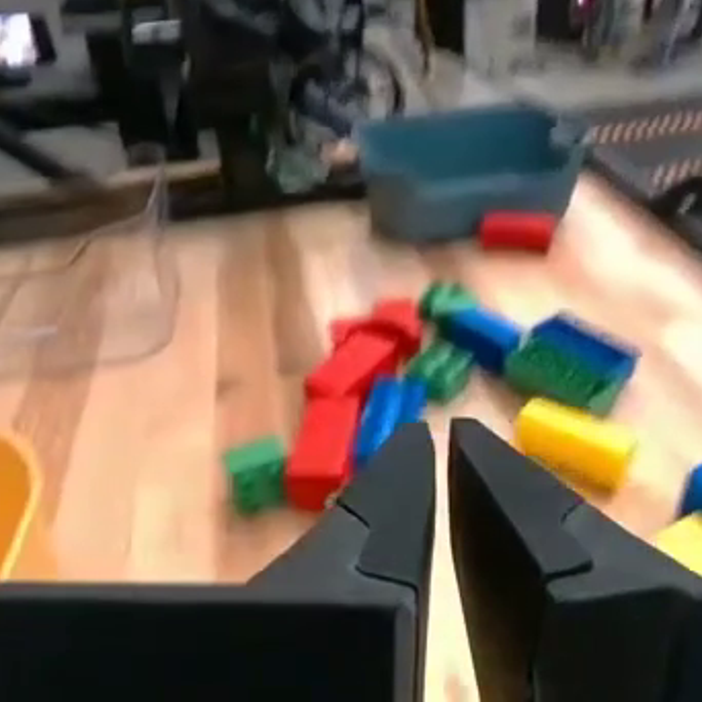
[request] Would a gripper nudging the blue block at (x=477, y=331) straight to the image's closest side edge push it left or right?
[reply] right
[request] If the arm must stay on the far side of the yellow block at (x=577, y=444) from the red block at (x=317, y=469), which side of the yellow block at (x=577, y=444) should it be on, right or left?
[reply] right
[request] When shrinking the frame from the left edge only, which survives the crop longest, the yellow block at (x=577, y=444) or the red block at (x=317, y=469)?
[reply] the yellow block
